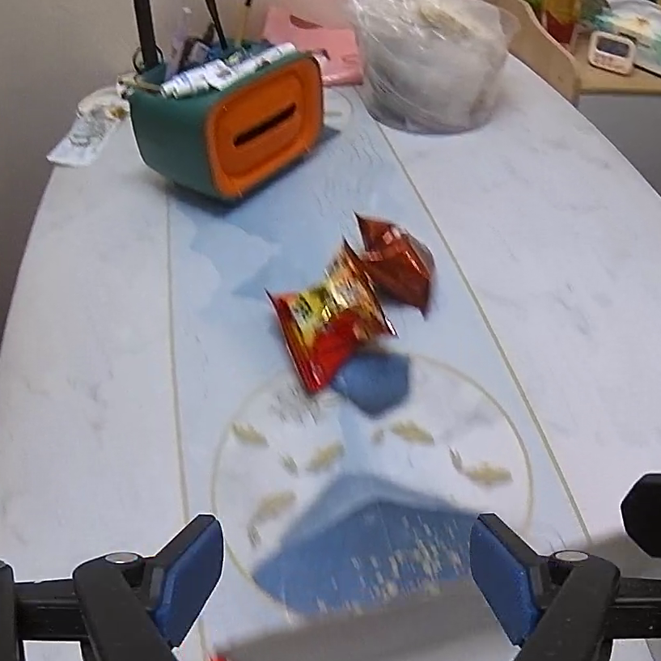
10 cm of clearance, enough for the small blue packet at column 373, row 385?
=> yep
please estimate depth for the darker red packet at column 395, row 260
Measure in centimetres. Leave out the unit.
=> 53.8
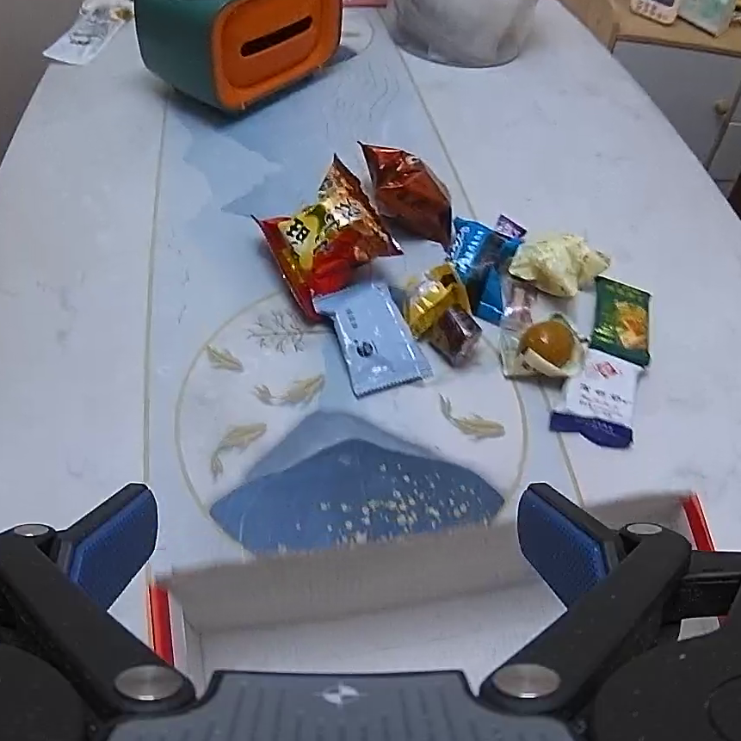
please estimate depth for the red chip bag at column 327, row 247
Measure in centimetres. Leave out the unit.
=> 48.1
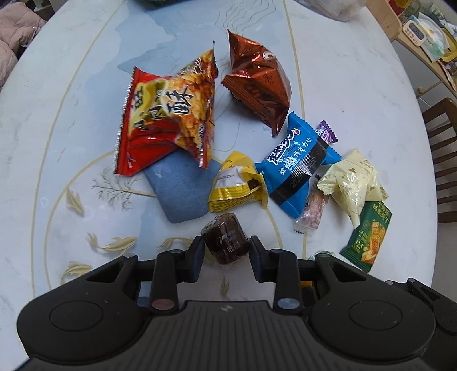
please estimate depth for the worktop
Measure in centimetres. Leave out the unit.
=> 25.1
